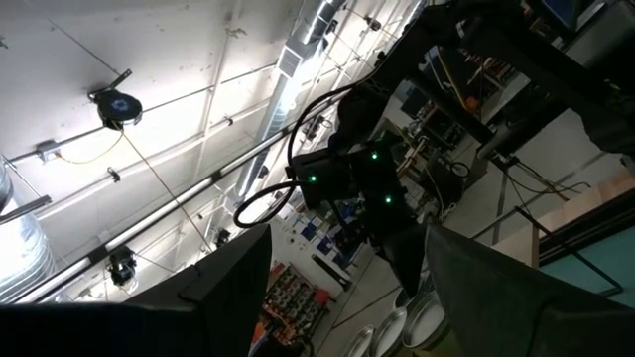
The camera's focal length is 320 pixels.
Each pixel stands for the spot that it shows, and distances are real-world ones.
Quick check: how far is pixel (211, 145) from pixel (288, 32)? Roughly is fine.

about 178 centimeters

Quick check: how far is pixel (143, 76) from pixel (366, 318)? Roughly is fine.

about 347 centimeters

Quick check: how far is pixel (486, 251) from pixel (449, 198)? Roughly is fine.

about 443 centimeters

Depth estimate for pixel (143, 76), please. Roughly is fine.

about 277 centimeters

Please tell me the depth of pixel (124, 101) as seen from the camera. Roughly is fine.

about 252 centimeters

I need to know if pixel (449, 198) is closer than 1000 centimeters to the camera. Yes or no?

yes

